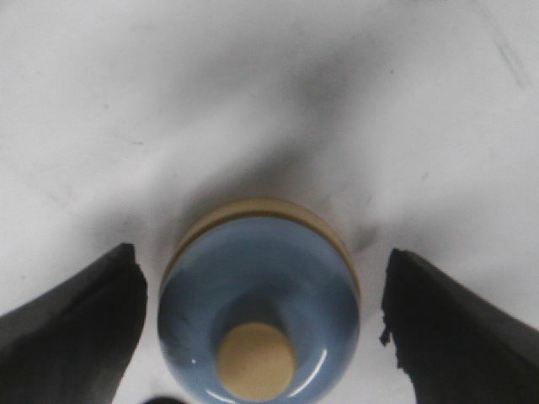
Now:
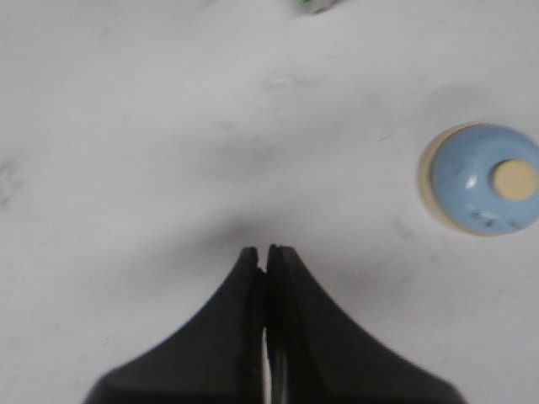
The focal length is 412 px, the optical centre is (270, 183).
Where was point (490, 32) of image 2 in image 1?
[207, 39]
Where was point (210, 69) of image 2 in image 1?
out of view
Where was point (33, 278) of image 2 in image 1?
out of view
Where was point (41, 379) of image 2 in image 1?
out of view
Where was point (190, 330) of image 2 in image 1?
on the gripper
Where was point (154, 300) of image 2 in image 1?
out of view
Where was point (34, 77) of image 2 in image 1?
out of view
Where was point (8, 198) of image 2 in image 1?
out of view
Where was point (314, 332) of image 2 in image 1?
on the gripper
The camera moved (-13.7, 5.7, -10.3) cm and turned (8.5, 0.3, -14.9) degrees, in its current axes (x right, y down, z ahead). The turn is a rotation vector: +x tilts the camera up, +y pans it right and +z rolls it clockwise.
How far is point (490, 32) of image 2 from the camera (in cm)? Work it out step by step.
Match in image 1: (207, 39)
Lens distortion: small
With the camera's turn undone = (207, 39) rotated by (-8.5, -0.3, 14.9) degrees = (237, 93)
Shift in x = 237 − 490 = -253 px
Pixels from centre = 237 − 270 = -33 px
Depth = (focal length × move right − pixels from centre × move ahead) / shift = (412 × (-13.7) − (-33) × (-10.3)) / (-253) = (-5644.4 − 339.9) / (-253) = -5984.3 / (-253) = 23.7 cm
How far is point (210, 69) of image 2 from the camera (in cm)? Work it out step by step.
Match in image 1: out of view, so can't triangulate
Depth by eye ≈ 23.7 cm
